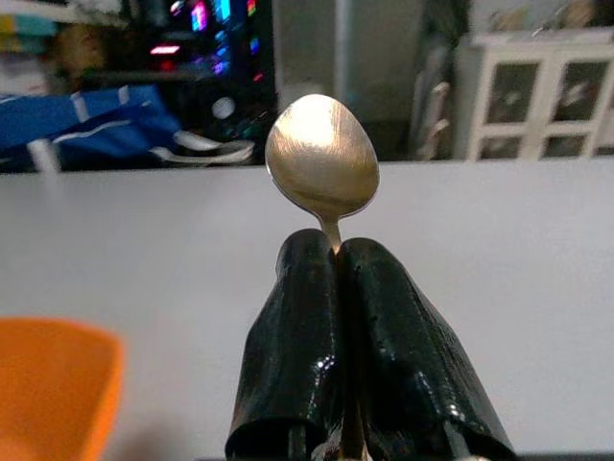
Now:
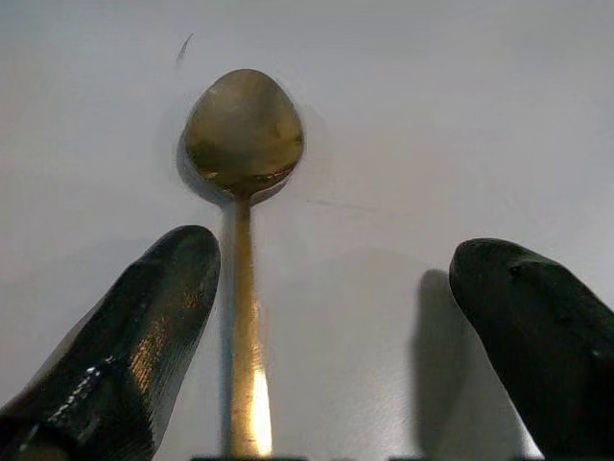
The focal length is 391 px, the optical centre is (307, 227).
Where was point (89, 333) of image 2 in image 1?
on the gripper
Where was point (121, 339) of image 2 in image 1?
on the gripper
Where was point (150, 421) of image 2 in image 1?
on the gripper
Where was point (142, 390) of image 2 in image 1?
on the gripper
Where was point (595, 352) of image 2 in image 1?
on the gripper
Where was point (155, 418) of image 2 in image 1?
on the gripper
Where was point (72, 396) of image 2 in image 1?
on the gripper
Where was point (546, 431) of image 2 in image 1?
on the gripper
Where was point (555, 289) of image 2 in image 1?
on the gripper
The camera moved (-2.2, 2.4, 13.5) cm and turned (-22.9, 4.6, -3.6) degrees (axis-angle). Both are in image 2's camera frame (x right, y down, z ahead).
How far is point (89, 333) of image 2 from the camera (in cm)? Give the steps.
Match in image 1: it moves with the camera, so can't triangulate
Depth by eye ≈ 6.0 cm
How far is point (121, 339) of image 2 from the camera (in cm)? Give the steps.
Match in image 1: it moves with the camera, so can't triangulate
Depth by eye ≈ 5.9 cm
